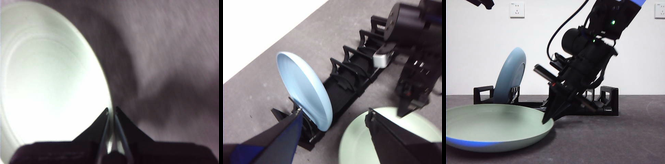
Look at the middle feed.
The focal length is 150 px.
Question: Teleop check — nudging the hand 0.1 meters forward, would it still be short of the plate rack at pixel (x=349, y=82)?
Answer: Yes.

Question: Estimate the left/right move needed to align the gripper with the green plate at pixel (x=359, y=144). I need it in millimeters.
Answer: Right: 51 millimeters.

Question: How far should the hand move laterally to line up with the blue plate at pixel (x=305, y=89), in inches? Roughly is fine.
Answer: Left: 3 inches.

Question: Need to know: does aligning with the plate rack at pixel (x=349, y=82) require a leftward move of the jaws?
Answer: No.

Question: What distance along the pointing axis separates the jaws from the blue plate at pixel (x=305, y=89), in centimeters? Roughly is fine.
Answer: About 25 centimeters.

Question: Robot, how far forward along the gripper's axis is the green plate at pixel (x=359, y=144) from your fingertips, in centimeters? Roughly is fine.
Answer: About 14 centimeters.

